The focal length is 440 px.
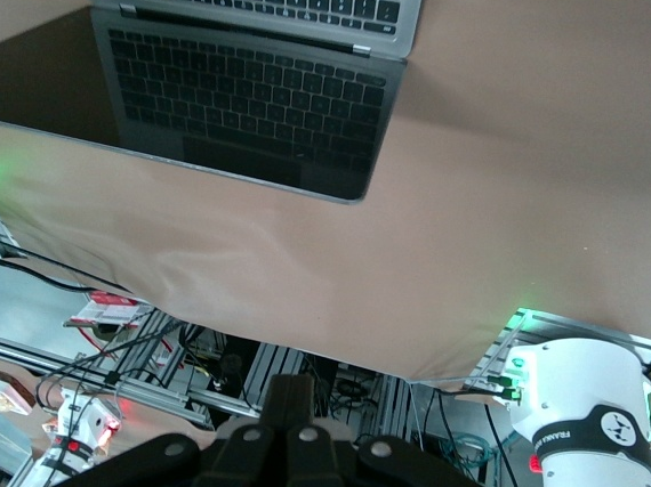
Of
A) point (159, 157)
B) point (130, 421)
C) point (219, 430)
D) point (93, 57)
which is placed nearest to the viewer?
point (219, 430)

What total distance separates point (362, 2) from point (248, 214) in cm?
30.2

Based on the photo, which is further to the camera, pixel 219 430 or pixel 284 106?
pixel 284 106

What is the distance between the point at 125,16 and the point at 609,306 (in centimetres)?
61.2

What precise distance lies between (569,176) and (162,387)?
1.327 m

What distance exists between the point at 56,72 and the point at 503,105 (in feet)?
1.172

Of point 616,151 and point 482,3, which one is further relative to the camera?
point 616,151

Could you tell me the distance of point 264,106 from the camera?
29.7 cm

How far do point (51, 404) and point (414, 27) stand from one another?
5.149ft

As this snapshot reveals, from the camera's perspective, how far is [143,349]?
1430 millimetres

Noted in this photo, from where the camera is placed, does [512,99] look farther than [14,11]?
No

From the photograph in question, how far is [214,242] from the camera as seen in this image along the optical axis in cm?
63.3

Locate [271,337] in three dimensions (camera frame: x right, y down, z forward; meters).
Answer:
(-0.097, 0.167, 0.790)

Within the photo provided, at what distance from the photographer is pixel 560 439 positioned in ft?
1.669

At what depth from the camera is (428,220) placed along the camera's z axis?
50.6 cm

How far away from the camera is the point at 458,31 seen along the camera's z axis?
355 mm

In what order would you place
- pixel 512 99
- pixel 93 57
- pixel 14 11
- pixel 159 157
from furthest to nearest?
pixel 14 11
pixel 512 99
pixel 93 57
pixel 159 157

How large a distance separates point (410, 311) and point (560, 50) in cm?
38.9

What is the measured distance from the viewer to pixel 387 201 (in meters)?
0.500

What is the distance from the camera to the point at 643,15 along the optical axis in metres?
0.316

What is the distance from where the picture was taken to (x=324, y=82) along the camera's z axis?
13.13 inches

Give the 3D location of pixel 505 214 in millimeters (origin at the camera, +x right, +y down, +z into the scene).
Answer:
(192, -31, 472)

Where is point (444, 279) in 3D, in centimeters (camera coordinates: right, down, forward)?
(15.3, 4.7, 57.0)
